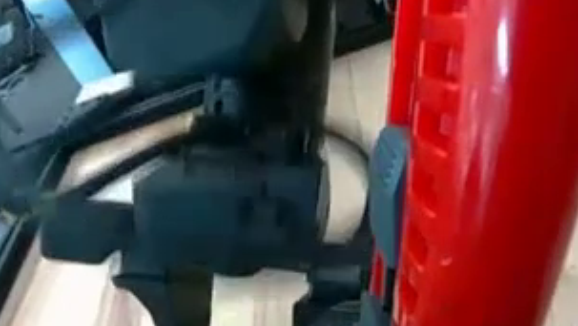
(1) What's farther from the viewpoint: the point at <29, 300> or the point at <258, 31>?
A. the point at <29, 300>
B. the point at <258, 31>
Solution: A
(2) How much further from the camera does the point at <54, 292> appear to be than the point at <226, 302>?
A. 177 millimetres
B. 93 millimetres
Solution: B
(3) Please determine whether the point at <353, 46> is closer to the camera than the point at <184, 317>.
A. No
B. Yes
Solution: A
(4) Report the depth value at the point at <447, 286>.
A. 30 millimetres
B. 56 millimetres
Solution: B
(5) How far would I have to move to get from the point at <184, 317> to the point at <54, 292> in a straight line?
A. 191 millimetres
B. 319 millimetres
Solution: B
